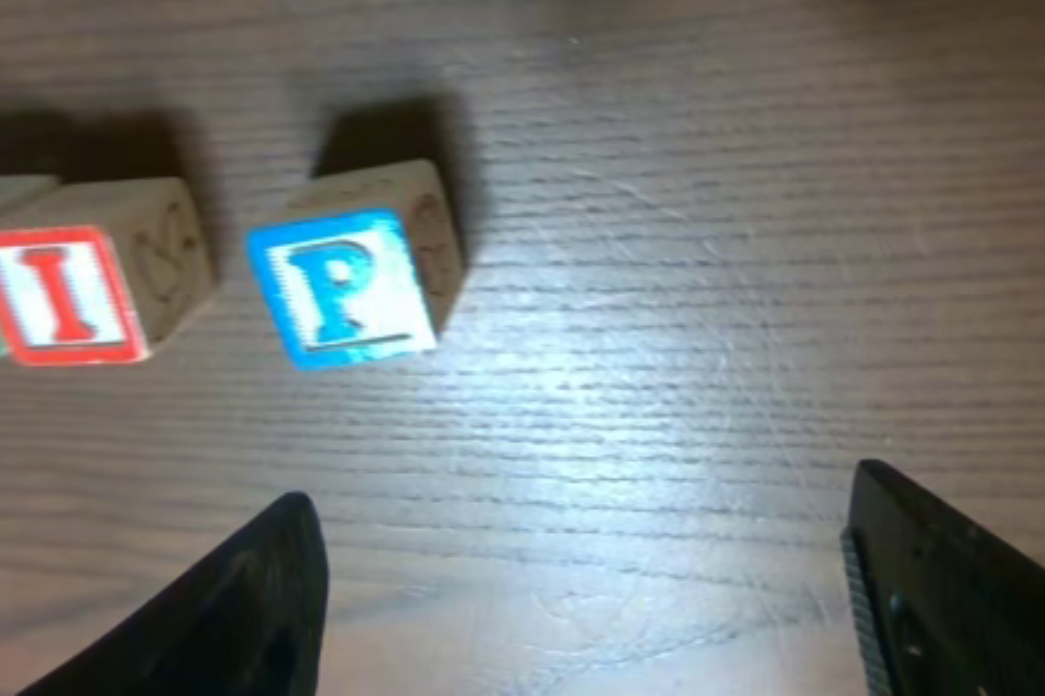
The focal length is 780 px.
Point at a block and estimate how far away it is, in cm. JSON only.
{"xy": [355, 257], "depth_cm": 14.1}
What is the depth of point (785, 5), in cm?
14.5
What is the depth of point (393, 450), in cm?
19.6
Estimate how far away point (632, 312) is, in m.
0.17
